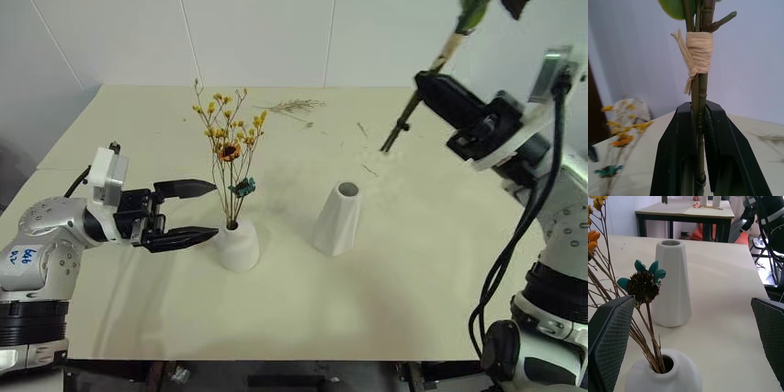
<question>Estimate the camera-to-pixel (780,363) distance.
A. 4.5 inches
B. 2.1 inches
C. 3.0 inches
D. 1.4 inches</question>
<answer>C</answer>
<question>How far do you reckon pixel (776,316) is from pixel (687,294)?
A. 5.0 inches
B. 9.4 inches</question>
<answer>B</answer>
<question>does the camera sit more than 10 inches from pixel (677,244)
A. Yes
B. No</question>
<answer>A</answer>
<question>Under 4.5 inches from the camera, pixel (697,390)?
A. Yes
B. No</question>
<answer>B</answer>
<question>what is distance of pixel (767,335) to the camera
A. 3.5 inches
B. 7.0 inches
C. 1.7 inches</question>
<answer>A</answer>
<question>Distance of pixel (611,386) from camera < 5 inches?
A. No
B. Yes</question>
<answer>B</answer>
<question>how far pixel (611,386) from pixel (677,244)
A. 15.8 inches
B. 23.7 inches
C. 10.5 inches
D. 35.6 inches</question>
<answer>C</answer>
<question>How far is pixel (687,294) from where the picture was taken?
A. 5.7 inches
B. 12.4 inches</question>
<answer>B</answer>
